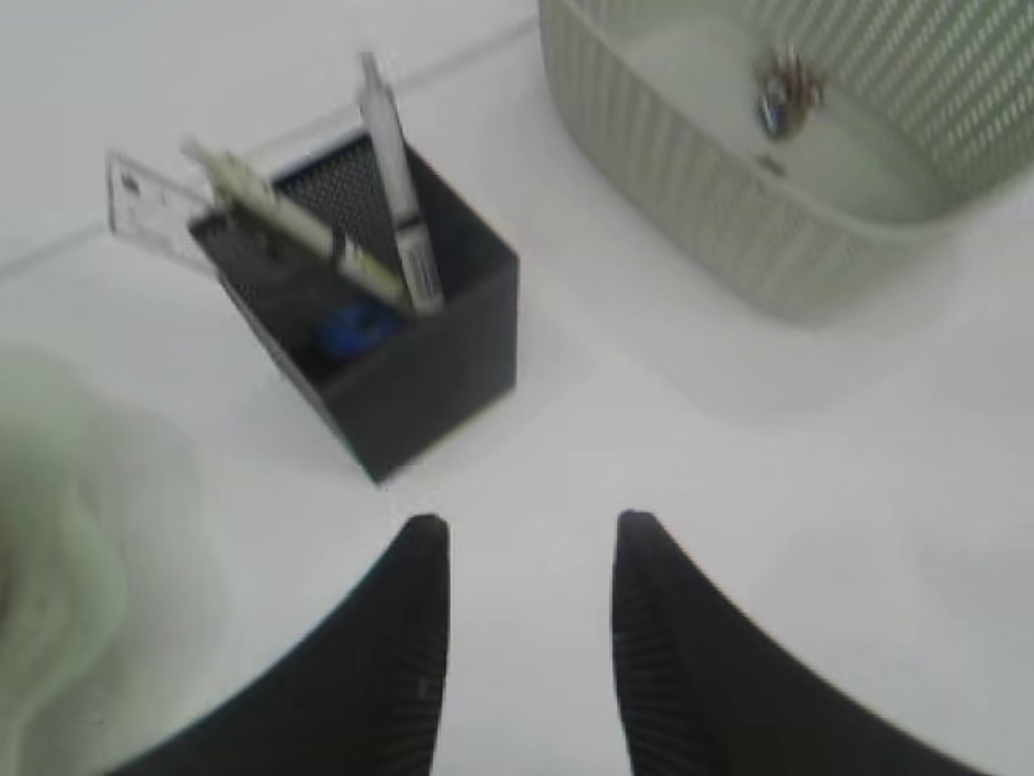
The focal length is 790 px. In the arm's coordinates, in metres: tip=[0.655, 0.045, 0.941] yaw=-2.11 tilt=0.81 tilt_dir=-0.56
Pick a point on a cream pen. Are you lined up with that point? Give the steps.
Cream pen: at (378, 105)
Spot straight below the gripper: (512, 670)
Error right in the picture ≈ -0.044 m
Error up in the picture ≈ 0.143 m
Picture right, in the arm's axes = (cos(yaw), sin(yaw)) = (cos(-2.11), sin(-2.11)) = (-0.513, -0.858)
Picture up, in the arm's axes = (-sin(yaw), cos(yaw)) = (0.858, -0.513)
Move = error right * picture right + error up * picture up = -0.044 * (-0.513, -0.858) + 0.143 * (0.858, -0.513) = (0.145, -0.036) m
Target = tip + move = (0.655, 0.045) + (0.145, -0.036) = (0.800, 0.009) m
Distance to move = sqrt(0.145^2 + (-0.036)^2) = 0.149 m
Lined up (within 0.02 m)? 0.149 >= 0.02, so no
